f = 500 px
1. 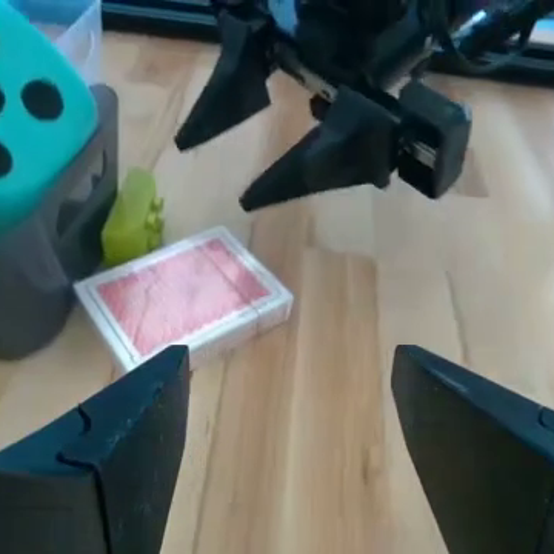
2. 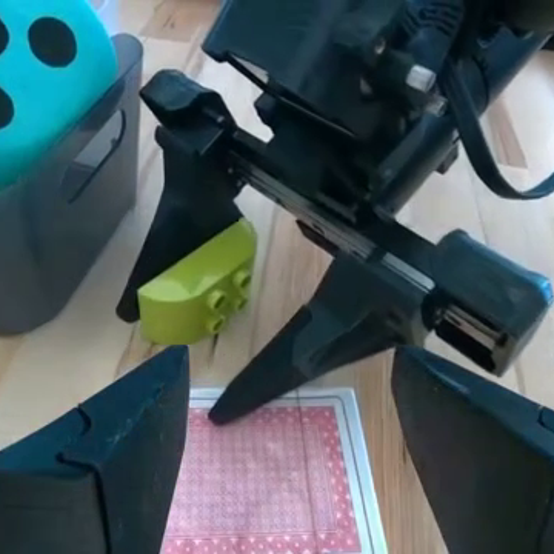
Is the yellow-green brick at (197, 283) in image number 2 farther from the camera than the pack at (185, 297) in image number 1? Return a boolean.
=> false
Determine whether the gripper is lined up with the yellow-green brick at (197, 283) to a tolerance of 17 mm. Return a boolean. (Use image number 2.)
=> false
